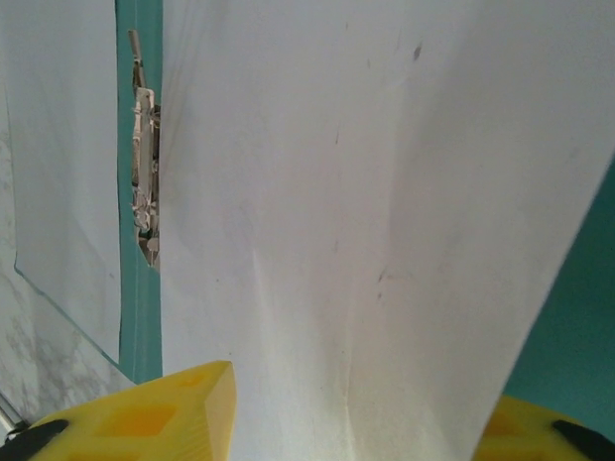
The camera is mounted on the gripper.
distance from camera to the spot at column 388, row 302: 14.2 cm
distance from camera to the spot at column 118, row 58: 23.0 cm
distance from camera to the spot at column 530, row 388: 11.7 cm
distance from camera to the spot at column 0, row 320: 52.5 cm
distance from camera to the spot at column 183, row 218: 21.4 cm
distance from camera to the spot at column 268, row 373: 19.3 cm
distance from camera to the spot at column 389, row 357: 14.6 cm
